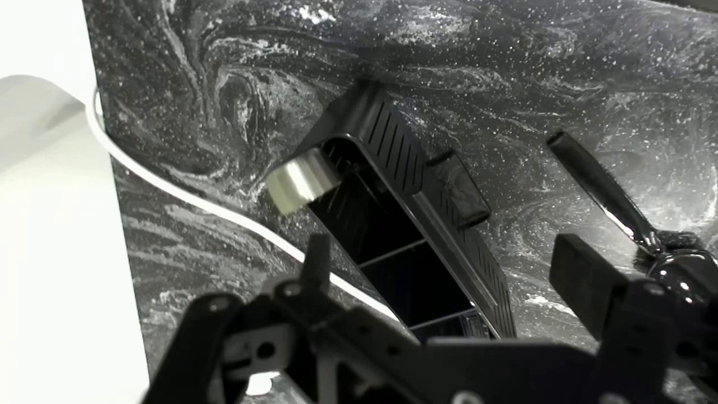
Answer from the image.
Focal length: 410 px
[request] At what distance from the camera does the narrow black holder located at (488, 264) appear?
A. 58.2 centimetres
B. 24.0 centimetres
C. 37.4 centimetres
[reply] C. 37.4 centimetres
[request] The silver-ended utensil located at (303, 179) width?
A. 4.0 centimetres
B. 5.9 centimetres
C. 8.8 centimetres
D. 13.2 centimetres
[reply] A. 4.0 centimetres
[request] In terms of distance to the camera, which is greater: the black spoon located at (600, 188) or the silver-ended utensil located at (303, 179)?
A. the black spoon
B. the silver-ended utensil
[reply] A. the black spoon
